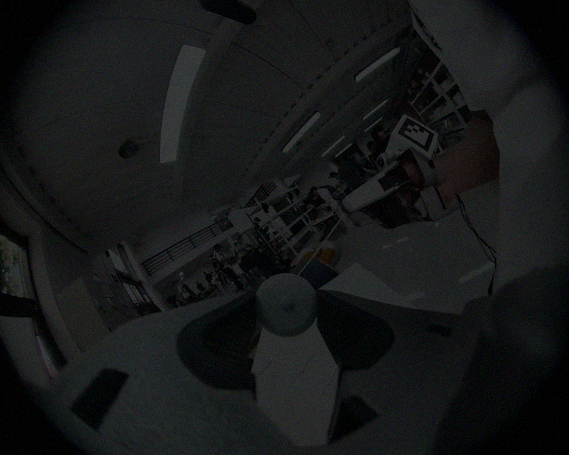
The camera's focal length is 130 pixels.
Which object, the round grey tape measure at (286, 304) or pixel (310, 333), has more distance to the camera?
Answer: Pixel (310, 333).
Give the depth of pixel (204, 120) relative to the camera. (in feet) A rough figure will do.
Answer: 4ft.
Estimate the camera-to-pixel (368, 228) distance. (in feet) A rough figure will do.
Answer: 9ft.
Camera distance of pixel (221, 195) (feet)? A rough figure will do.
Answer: 10ft.
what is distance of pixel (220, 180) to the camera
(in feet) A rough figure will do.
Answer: 10ft.
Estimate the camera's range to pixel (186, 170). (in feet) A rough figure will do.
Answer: 6ft.
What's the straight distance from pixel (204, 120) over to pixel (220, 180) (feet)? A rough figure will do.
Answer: 6ft.
